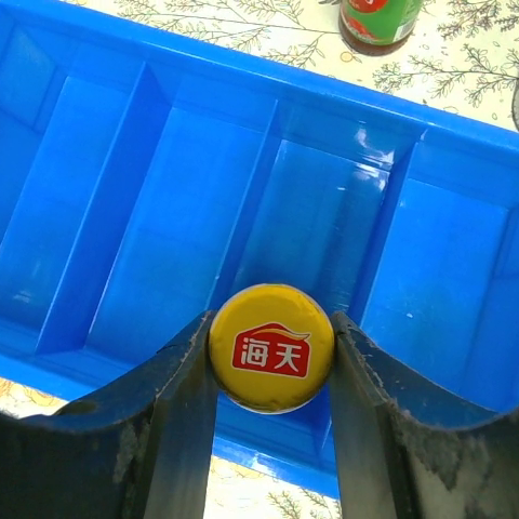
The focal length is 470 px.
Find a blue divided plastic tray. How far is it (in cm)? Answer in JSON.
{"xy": [151, 172], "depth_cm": 32.5}
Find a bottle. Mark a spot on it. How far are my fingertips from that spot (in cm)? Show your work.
Where the fingertips would meet: at (273, 322), depth ~ 14.9 cm
Bottle: at (387, 32), depth ~ 30.5 cm
Forward = object depth - fingertip depth = 30.5 - 14.9 = 15.6 cm
Right of the fingertips ~ 7.4 cm
Down from the fingertips ~ -17.1 cm
Distance = sqrt(forward**2 + right**2 + down**2) = sqrt(15.6**2 + 7.4**2 + (-17.1)**2) = 24.3 cm
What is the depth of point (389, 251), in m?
0.314
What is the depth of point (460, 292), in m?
0.308
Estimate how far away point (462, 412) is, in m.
0.071
